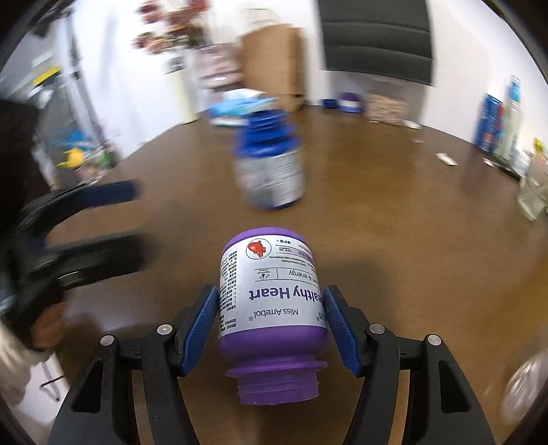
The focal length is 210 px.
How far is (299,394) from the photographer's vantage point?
0.07 meters

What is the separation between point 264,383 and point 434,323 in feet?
0.47

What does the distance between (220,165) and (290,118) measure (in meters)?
0.24

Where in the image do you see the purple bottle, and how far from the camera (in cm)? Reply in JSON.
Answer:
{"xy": [271, 274], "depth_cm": 9.9}

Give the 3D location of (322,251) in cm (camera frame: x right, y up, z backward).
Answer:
(4.8, -1.7, -18.8)

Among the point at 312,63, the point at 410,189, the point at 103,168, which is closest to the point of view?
the point at 410,189

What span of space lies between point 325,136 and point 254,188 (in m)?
0.23

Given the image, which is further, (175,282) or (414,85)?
(414,85)

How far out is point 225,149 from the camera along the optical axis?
0.37 m

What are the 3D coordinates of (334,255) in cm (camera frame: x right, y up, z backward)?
(5.7, -2.1, -18.3)

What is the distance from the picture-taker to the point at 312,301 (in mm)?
95

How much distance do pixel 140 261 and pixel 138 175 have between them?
0.39m

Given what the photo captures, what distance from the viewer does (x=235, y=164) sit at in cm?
32.1

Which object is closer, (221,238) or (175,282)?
(175,282)

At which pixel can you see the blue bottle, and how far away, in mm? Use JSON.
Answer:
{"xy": [271, 171], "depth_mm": 194}

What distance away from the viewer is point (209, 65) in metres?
0.46

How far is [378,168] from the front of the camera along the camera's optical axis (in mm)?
269

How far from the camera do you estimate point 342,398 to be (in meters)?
0.10

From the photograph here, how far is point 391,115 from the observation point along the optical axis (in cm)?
37.6
